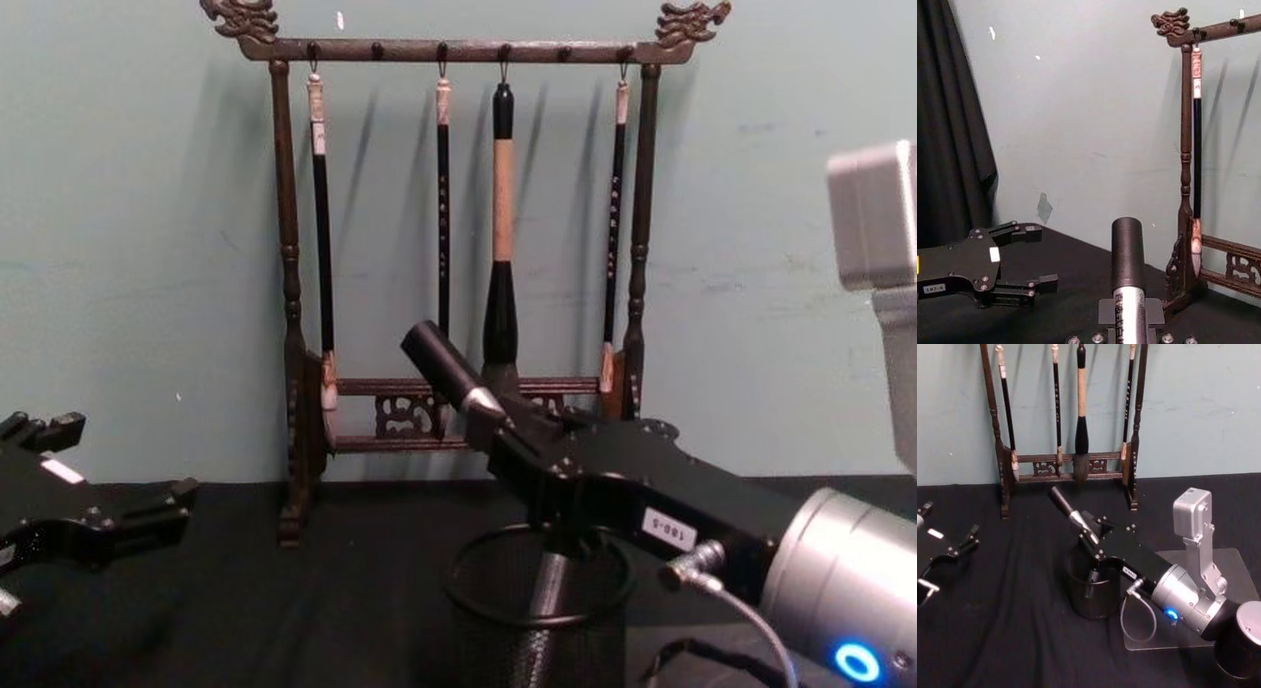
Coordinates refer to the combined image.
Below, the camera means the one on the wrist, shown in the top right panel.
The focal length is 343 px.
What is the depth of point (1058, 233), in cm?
77.0
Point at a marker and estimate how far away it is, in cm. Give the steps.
Pixel: (1128, 292)
Endpoints: (1113, 298), (1144, 297)
Size in pixels = √((1144 - 1113)² + (298 - 297)²) = 31 px
Physical size ≈ 1.4 cm
Depth = focal length · physical size / size in pixels = 343 · 1.4 / 31 = 15.5 cm
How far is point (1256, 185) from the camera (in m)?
0.416
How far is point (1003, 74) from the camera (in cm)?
81.1
